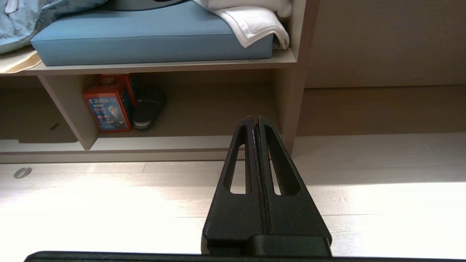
What would you say the width of the red box at (107, 97) is in metres? Digits only.
Answer: 0.159
